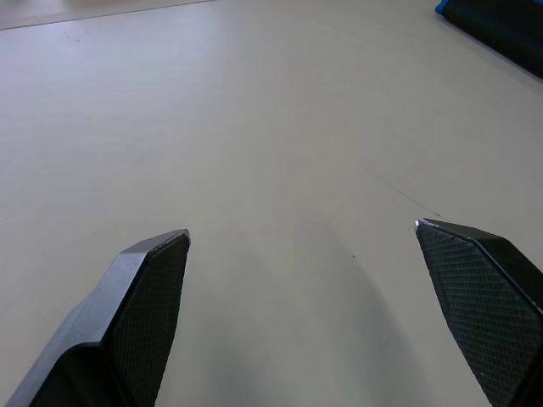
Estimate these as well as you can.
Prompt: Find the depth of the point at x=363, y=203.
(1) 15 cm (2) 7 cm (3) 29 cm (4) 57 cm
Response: (1) 15 cm

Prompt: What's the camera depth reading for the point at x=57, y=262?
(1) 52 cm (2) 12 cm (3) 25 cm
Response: (2) 12 cm

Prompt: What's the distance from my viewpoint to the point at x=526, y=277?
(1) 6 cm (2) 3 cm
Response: (1) 6 cm

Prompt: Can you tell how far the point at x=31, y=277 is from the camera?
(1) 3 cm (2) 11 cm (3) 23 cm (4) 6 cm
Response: (2) 11 cm

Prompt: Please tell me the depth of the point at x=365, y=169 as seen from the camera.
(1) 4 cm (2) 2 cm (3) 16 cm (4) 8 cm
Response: (3) 16 cm

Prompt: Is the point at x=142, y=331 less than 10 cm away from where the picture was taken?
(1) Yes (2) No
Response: (1) Yes

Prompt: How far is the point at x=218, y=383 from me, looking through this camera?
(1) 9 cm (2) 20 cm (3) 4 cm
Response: (1) 9 cm

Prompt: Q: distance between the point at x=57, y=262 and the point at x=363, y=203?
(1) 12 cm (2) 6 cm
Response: (1) 12 cm

